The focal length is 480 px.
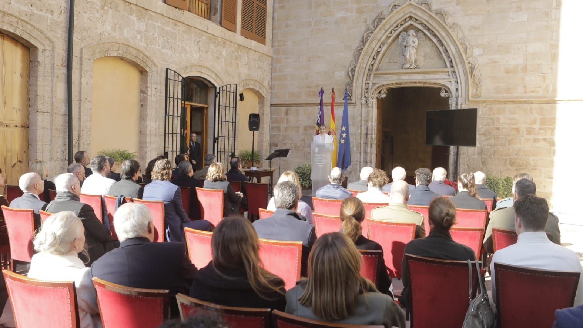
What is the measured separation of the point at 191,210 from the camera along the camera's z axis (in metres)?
5.53

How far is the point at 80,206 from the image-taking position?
3.52 meters

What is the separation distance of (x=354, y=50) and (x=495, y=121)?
12.5 feet

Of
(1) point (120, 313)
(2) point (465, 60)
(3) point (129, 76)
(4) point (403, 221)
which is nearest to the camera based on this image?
(1) point (120, 313)

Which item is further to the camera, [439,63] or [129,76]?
[439,63]

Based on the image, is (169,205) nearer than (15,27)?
Yes

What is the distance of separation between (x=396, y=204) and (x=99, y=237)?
2.34 metres

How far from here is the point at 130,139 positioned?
9301 mm

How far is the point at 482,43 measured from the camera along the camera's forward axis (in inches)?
427

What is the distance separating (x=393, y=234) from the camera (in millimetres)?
3616

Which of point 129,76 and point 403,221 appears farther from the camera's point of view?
point 129,76

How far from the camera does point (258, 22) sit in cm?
1259

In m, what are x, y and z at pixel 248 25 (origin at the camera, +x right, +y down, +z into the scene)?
(-1.09, -3.54, 12.19)

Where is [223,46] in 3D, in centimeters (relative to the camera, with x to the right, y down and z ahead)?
(-162, -277, 1123)

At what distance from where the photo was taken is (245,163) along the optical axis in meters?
12.3

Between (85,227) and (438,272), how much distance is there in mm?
2499

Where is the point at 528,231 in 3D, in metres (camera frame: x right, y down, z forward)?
(1.28, 0.37, 2.58)

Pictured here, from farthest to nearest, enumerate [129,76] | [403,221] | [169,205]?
[129,76]
[169,205]
[403,221]

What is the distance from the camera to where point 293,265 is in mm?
2760

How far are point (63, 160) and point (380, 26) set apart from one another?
779 centimetres

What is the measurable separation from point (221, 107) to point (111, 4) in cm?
370

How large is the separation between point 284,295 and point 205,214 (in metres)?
3.41

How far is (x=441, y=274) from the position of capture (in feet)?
8.35
